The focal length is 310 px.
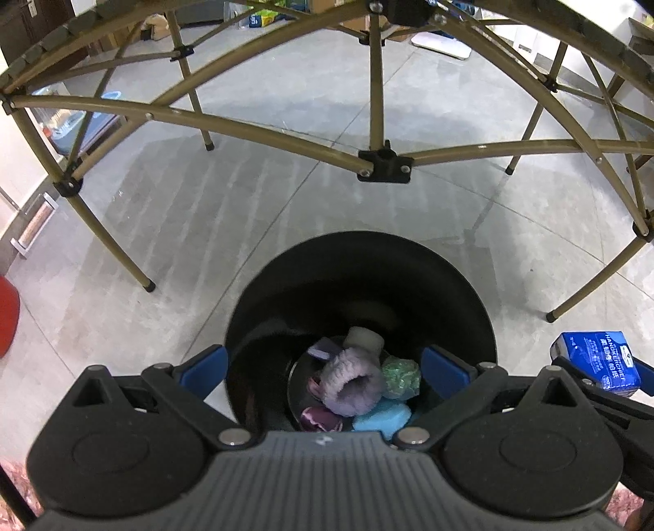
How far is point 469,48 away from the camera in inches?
45.84

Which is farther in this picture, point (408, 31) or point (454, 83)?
point (454, 83)

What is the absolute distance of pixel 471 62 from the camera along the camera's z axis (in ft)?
3.621

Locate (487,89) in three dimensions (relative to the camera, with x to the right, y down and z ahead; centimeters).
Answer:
(65.9, -75.2, 95.7)

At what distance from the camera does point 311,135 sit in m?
0.755

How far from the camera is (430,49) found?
3.725ft

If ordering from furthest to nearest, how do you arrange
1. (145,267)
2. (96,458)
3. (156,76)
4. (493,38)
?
1. (156,76)
2. (145,267)
3. (493,38)
4. (96,458)

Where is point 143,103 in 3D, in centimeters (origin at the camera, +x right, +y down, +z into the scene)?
(-15.4, -14.3, 19.5)

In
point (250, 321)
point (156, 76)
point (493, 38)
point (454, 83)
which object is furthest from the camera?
point (156, 76)

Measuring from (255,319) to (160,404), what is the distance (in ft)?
0.659

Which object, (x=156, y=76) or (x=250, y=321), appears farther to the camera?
(x=156, y=76)

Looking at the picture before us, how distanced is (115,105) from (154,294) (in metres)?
0.431

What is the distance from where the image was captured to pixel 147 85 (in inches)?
40.61

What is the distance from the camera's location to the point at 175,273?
1.842 feet

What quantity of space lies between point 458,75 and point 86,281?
4.817 ft

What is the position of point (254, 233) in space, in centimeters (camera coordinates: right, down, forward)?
(-14.4, -7.9, 60.2)

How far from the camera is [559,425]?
0.051 metres

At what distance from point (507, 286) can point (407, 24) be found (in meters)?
0.545

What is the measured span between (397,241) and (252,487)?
24.2 centimetres

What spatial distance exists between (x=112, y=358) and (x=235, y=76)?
3.459 feet

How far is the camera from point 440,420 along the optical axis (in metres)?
0.065

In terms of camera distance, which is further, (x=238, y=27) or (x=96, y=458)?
(x=238, y=27)

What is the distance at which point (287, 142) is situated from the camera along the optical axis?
0.232m
